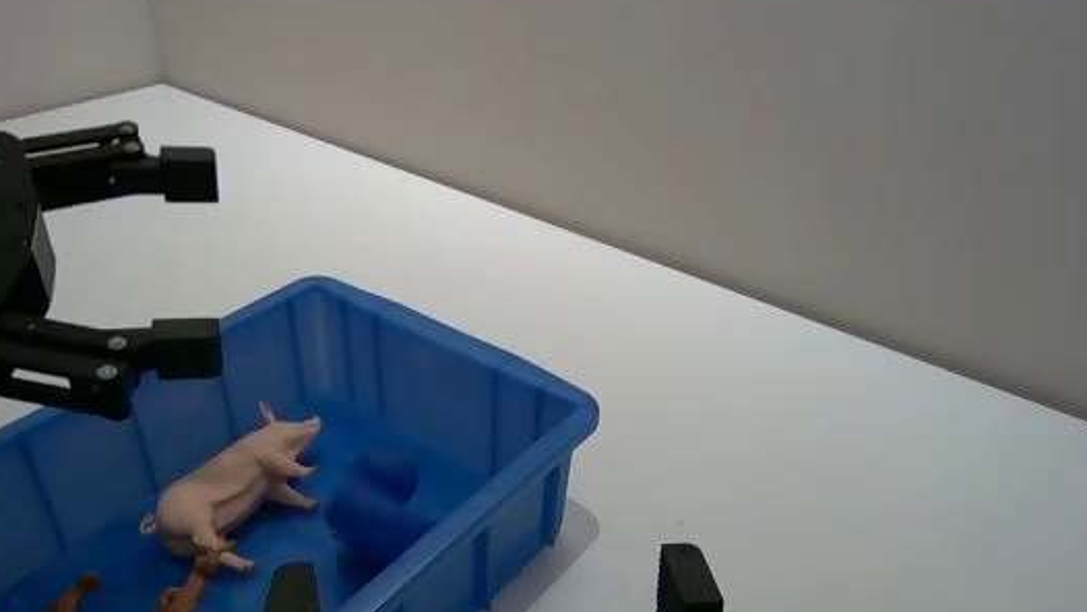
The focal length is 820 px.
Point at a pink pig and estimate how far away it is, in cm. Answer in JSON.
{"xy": [213, 497], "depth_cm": 34.8}
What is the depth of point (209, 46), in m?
0.845
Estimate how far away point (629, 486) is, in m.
0.400
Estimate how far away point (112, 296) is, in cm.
55.0
